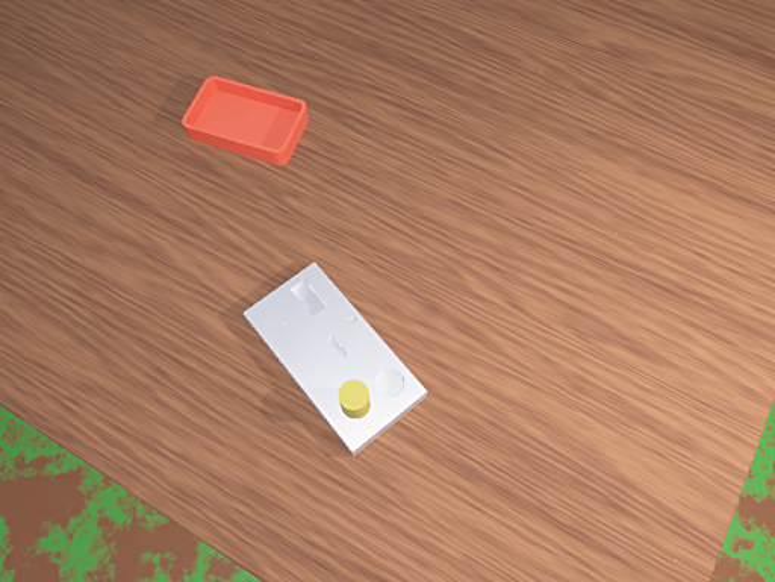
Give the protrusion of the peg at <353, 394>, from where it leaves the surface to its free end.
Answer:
37 mm
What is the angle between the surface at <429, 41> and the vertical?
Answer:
90 degrees
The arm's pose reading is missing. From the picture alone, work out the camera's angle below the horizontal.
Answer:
65 degrees
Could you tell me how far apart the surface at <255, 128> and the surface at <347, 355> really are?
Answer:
327 mm
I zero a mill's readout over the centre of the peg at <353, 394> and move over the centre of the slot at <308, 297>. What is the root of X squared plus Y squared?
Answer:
130 mm
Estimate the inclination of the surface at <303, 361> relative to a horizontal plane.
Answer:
0 degrees
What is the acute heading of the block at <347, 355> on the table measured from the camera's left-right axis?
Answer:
51 degrees
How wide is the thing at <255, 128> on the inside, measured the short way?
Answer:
74 mm
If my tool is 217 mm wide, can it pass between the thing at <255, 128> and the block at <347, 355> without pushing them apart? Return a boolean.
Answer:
false
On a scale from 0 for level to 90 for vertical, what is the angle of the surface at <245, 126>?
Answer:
0 degrees
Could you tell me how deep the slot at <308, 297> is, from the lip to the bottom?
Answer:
14 mm
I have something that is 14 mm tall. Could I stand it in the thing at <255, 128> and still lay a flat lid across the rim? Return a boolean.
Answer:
true
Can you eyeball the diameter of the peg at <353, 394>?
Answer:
30 mm
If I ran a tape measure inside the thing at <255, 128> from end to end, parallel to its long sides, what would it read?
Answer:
128 mm
